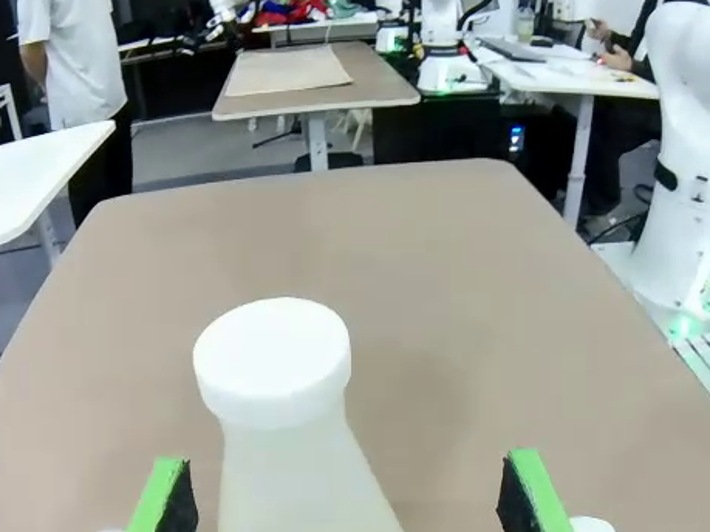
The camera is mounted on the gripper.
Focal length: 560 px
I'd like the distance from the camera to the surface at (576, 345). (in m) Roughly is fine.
It's 0.43 metres away.

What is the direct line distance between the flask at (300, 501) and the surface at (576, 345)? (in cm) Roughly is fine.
Roughly 32 centimetres.

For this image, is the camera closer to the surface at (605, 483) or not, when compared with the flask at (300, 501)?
No.

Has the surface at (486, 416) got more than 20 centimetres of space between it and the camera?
Yes.

